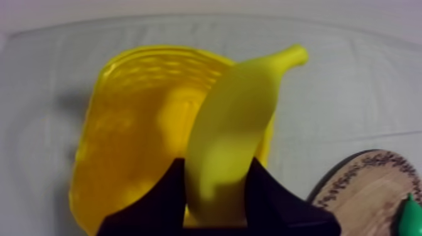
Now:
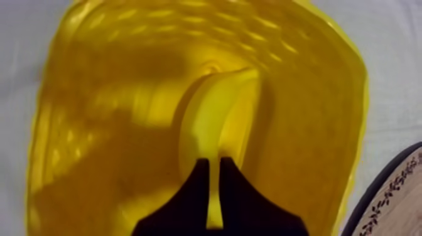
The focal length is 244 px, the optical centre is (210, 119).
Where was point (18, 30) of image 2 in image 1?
[58, 69]
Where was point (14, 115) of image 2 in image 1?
[55, 130]
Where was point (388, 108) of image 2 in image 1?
[331, 125]
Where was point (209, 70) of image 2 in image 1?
[188, 103]
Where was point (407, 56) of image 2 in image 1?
[351, 84]
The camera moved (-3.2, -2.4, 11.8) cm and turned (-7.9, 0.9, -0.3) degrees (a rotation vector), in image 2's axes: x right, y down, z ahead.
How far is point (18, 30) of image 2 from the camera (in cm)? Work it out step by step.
Same point in image 1: (58, 69)
Lens distortion: too large to triangulate
Estimated depth ≈ 21.1 cm
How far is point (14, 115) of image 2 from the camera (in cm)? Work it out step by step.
Same point in image 1: (55, 130)
Lens distortion: too large to triangulate
Estimated depth ≈ 21.0 cm
